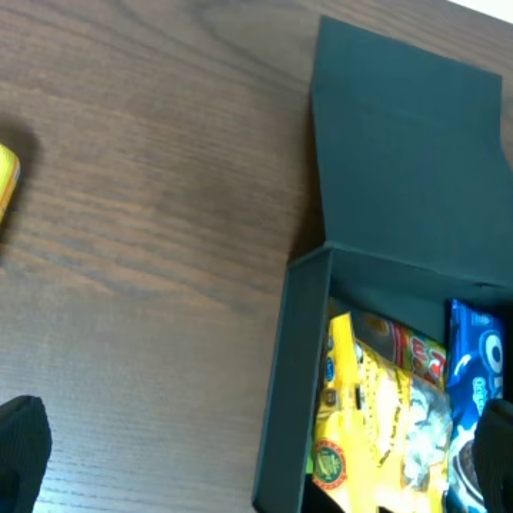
Estimate how far the blue Oreo pack sits to the left or right of the gripper tips. -> 16.9 centimeters to the right.
In this picture, how far from the camera is the blue Oreo pack? -> About 36.0 centimeters.
